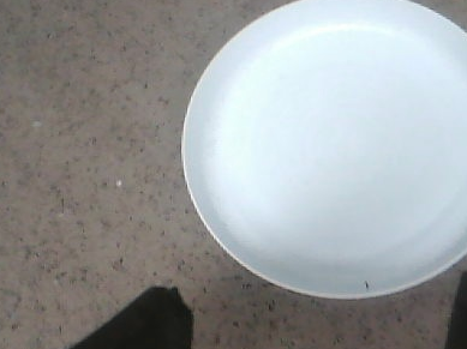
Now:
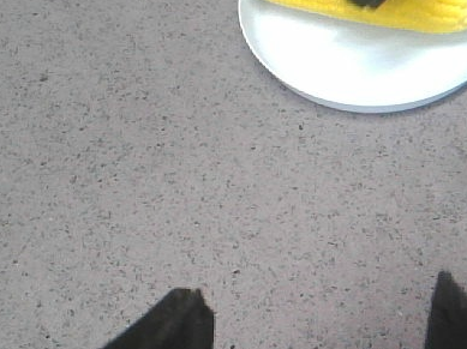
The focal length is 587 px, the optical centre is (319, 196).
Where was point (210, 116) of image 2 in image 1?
hidden
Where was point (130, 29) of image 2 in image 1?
[54, 180]
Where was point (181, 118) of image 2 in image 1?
hidden
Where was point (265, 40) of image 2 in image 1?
[219, 195]
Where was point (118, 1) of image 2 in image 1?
[35, 138]
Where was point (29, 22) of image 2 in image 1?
out of view
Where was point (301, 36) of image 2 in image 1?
[262, 183]
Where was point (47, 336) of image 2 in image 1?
out of view
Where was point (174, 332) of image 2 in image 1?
on the gripper
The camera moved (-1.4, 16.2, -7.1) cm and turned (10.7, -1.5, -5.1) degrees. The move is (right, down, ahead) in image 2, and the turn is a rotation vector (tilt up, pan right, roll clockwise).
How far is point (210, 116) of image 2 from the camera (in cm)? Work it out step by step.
Match in image 1: hidden, so can't triangulate
Estimated depth ≈ 38.0 cm
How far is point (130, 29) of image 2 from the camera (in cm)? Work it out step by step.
Match in image 1: (54, 180)
Lens distortion: small
Corrected for the turn = (54, 180) rotated by (-10.7, 1.5, 5.1) degrees = (68, 267)
Shift in y = 267 - 29 = 238 px
Pixels from centre = 267 - 196 = 71 px
Depth = (focal length · move down - pixels from centre · move ahead) / shift = (587 · 16.2 - 71 · (-7.1)) / 238 = (9509.4 - (-504.1)) / 238 = 10013.5 / 238 = 42.1 cm
